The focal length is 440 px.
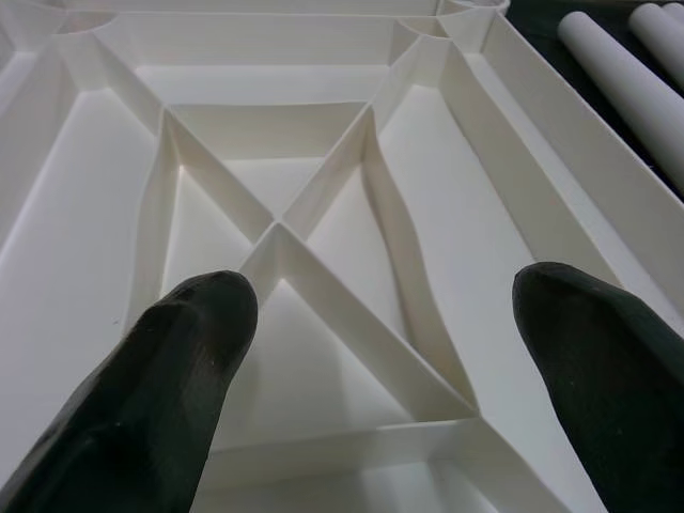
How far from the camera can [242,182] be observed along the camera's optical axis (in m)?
0.181

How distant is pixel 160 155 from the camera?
17.1cm

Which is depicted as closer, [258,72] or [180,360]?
[180,360]

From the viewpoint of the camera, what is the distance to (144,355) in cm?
6.2

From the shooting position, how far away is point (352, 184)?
0.190 meters

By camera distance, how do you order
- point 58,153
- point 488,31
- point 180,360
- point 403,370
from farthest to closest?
point 488,31 > point 58,153 > point 403,370 > point 180,360

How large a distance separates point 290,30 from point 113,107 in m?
0.099

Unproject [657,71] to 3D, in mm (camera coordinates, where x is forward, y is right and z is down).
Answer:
(273, 196, -118)

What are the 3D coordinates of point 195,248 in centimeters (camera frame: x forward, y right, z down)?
(16.6, -5.9, -0.3)

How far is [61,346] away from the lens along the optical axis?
134mm

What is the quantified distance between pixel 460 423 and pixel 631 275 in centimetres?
9.9

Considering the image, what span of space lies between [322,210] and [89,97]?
13.8cm

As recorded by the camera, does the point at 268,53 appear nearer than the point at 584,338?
No

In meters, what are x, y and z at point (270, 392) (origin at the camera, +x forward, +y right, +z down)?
(0.131, -0.023, 0.041)

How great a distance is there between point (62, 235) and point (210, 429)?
0.398 ft

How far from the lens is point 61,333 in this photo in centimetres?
13.6

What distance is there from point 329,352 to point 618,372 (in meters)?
0.090

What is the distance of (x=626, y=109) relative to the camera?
0.741 ft

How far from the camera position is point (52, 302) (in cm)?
14.2

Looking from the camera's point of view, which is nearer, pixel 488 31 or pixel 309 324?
pixel 309 324

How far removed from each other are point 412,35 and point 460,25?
0.039 m

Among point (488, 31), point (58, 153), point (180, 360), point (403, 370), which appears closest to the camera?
point (180, 360)

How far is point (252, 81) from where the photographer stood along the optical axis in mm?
232
